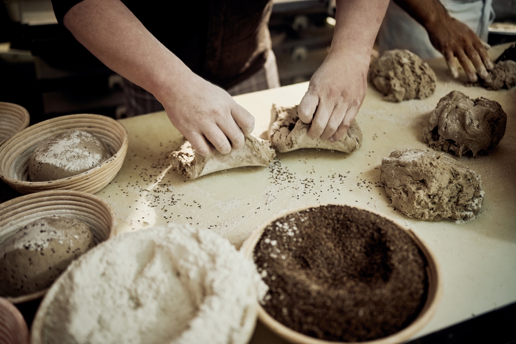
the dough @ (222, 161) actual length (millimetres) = 160
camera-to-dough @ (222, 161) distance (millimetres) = 673
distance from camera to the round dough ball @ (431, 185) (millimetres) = 590
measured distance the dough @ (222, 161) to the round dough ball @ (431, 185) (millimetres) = 302
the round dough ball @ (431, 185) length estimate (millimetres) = 145
